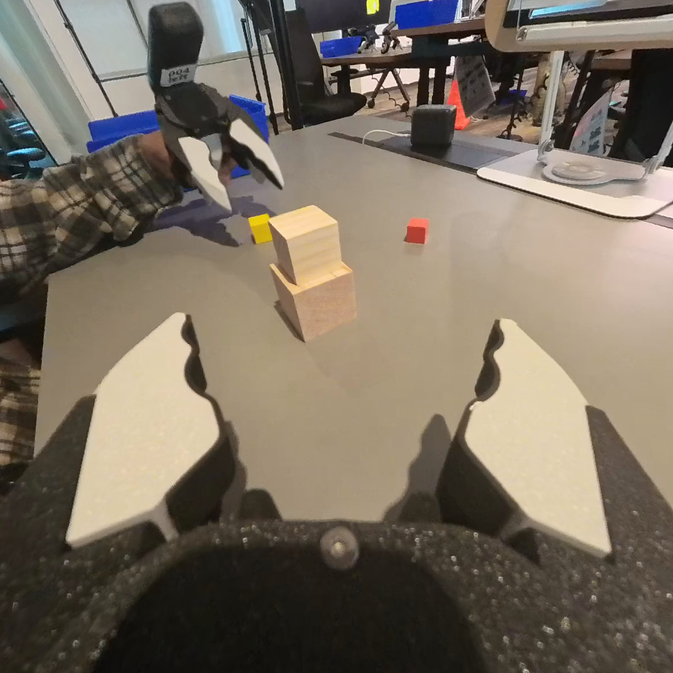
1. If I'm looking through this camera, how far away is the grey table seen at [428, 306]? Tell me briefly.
27.7 centimeters, roughly.
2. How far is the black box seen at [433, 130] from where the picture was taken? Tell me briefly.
The black box seen at [433, 130] sits about 57.7 centimeters away.
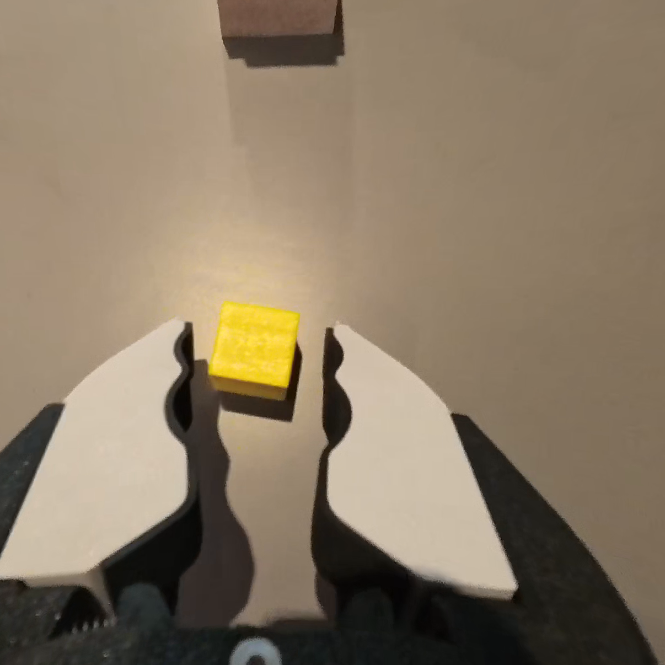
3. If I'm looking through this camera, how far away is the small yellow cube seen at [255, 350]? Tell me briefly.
13.4 centimeters, roughly.
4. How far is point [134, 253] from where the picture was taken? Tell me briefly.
Point [134, 253] sits about 16.5 centimeters away.
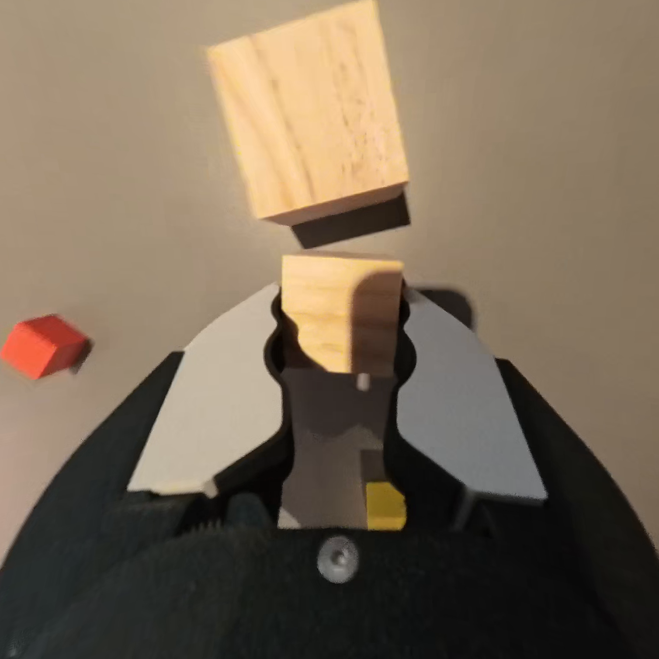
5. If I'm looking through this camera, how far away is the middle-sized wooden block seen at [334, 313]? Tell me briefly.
11.5 centimeters, roughly.
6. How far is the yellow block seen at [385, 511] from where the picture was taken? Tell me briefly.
The yellow block seen at [385, 511] sits about 17.1 centimeters away.
